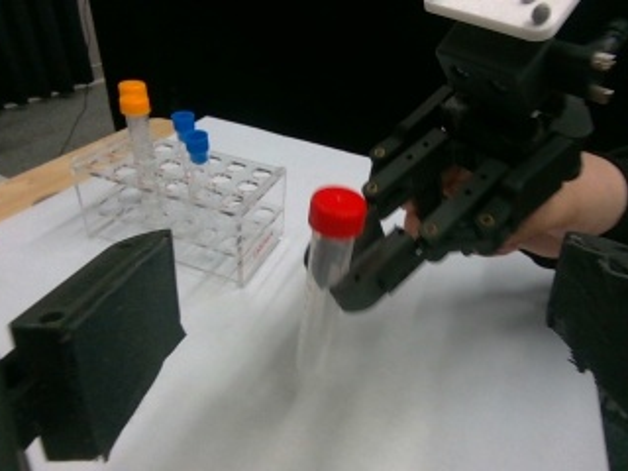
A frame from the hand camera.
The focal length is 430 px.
The camera is separated from the spot at pixel x=532, y=71 by 16 cm.
The camera is separated from the spot at pixel x=285, y=436 by 25 cm.
The camera is separated from the spot at pixel x=360, y=399 by 27 cm.
The camera is separated from the spot at pixel x=6, y=136 by 189 cm.
The camera is separated from the spot at pixel x=6, y=79 by 205 cm.
